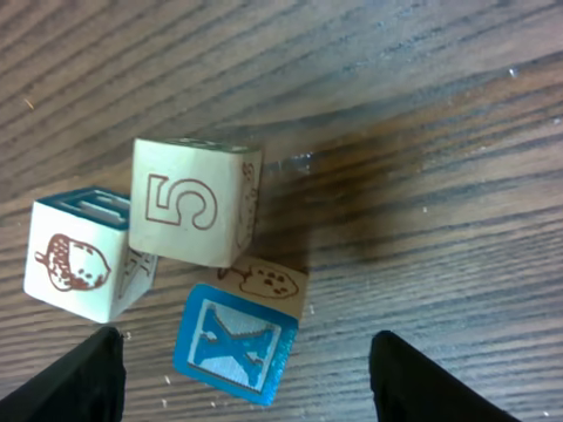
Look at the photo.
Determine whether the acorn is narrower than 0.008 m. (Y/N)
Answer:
N
